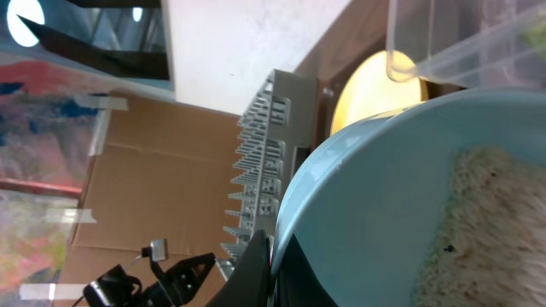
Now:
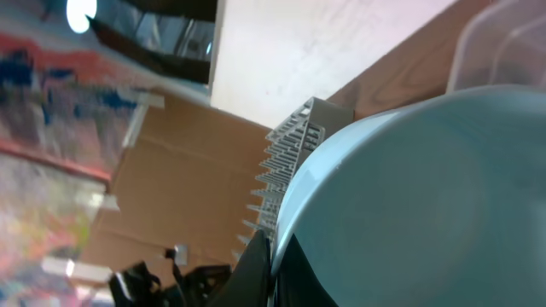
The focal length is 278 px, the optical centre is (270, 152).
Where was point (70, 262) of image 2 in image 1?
[51, 285]
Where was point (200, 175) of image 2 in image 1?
[176, 173]
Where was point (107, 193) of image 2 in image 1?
[80, 207]
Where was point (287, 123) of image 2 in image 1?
[255, 103]
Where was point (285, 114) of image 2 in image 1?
[251, 95]
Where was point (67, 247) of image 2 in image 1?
[45, 270]
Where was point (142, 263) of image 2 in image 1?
[118, 266]
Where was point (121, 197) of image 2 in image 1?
[96, 209]
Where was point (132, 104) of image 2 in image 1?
[93, 111]
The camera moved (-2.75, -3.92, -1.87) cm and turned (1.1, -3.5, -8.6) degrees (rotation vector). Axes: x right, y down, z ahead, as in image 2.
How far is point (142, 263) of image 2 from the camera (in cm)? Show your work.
In image 1: (118, 266)
Lens distortion: small
With the camera's turn undone = (118, 266) rotated by (-1.1, 3.5, 8.6) degrees = (123, 246)
Parallax in x = 123 − 142 = -19 px
Pixels from centre = 123 − 270 = -147 px
Depth = (focal length × move right − pixels from centre × move ahead) / parallax = (278 × (-2.75) − (-147) × (-1.87)) / (-19) = (-764.5 − 274.89) / (-19) = -1039.39 / (-19) = 54.7 cm
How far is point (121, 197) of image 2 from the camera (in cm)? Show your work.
In image 1: (96, 209)
Lens distortion: small
With the camera's turn undone = (96, 209) rotated by (-1.1, 3.5, 8.6) degrees = (112, 188)
Parallax in x = 112 − 121 = -9 px, too small to triangulate
Depth ≈ 106.5 cm
